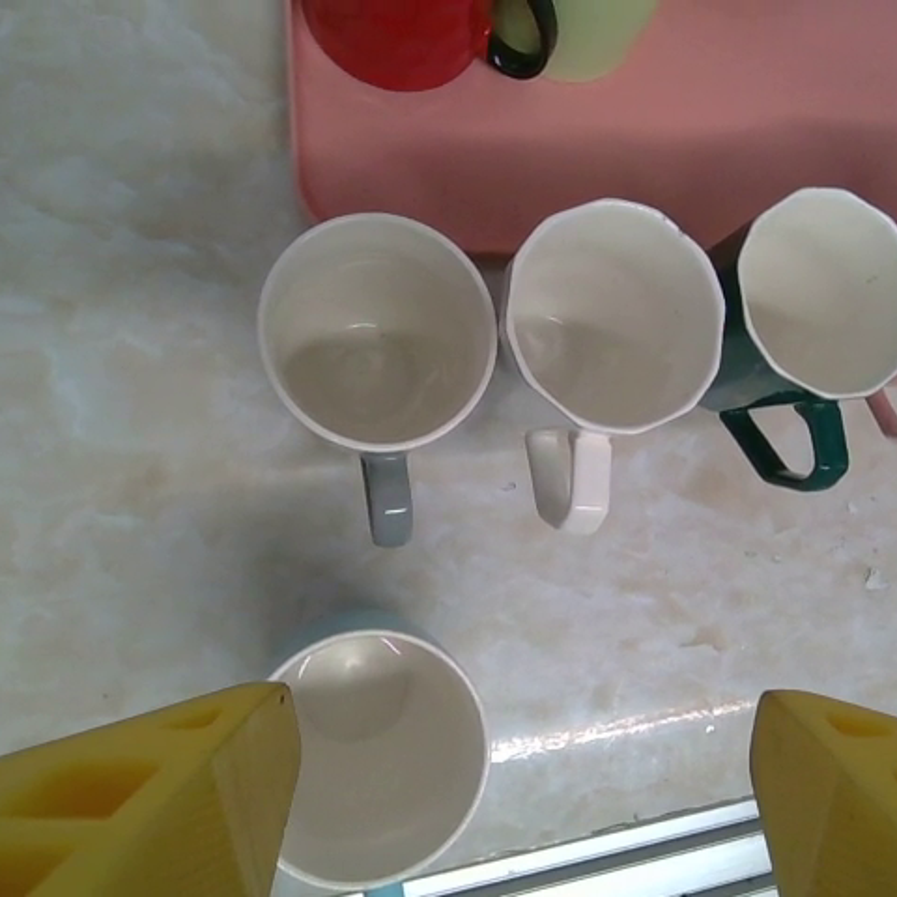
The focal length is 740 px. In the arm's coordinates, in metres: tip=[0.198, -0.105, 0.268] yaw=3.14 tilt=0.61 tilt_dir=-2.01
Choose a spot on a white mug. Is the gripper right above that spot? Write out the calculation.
White mug: pixel (613, 299)
Going straight down, the gripper lands at: (365, 578)
Error right in the picture ≈ 0.099 m
Error up in the picture ≈ 0.123 m
Picture right, in the arm's axes = (cos(yaw), sin(yaw)) = (cos(3.14), sin(3.14)) = (-1.000, 0.002)
Picture up, in the arm's axes = (-sin(yaw), cos(yaw)) = (-0.002, -1.000)
Move = error right × picture right + error up × picture up = 0.099 × (-1.000, 0.002) + 0.123 × (-0.002, -1.000) = (-0.099, -0.123) m
New position = tip + move = (0.198, -0.105) + (-0.099, -0.123) = (0.099, -0.228) m
Length of the move = √((-0.099)² + (-0.123)²) = 0.158 m
Lined up (within 0.02 m)? 0.158 ≥ 0.02, so no
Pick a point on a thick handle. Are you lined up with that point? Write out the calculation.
Thick handle: pixel (567, 462)
Going straight down, the gripper lands at: (365, 578)
Error right in the picture ≈ 0.064 m
Error up in the picture ≈ 0.048 m
Picture right, in the arm's axes = (cos(yaw), sin(yaw)) = (cos(3.14), sin(3.14)) = (-1.000, 0.002)
Picture up, in the arm's axes = (-sin(yaw), cos(yaw)) = (-0.002, -1.000)
Move = error right × picture right + error up × picture up = 0.064 × (-1.000, 0.002) + 0.048 × (-0.002, -1.000) = (-0.064, -0.048) m
New position = tip + move = (0.198, -0.105) + (-0.064, -0.048) = (0.134, -0.153) m
Length of the move = √((-0.064)² + (-0.048)²) = 0.080 m
Lined up (within 0.02 m)? 0.080 ≥ 0.02, so no
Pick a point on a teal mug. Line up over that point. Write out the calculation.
Teal mug: pixel (817, 275)
Going straight down, the gripper lands at: (365, 578)
Error right in the picture ≈ 0.181 m
Error up in the picture ≈ 0.132 m
Picture right, in the arm's axes = (cos(yaw), sin(yaw)) = (cos(3.14), sin(3.14)) = (-1.000, 0.002)
Picture up, in the arm's axes = (-sin(yaw), cos(yaw)) = (-0.002, -1.000)
Move = error right × picture right + error up × picture up = 0.181 × (-1.000, 0.002) + 0.132 × (-0.002, -1.000) = (-0.181, -0.132) m
New position = tip + move = (0.198, -0.105) + (-0.181, -0.132) = (0.017, -0.237) m
Length of the move = √((-0.181)² + (-0.132)²) = 0.224 m
Lined up to begin with (within 0.02 m)? 0.224 ≥ 0.02, so no
